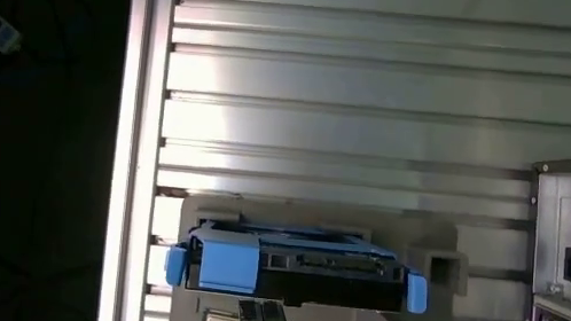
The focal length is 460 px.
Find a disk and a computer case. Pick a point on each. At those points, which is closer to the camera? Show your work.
Disk: pixel (323, 272), depth ≈ 20.9 cm
Computer case: pixel (566, 308), depth ≈ 30.5 cm
Depths: 20.9 < 30.5
Closer to the camera: disk
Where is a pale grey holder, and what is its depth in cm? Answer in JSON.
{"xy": [433, 272], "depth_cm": 33.5}
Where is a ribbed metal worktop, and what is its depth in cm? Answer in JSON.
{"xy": [345, 98], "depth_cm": 36.6}
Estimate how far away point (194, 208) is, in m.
0.359
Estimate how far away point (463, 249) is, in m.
0.354
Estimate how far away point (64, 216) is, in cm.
119.6
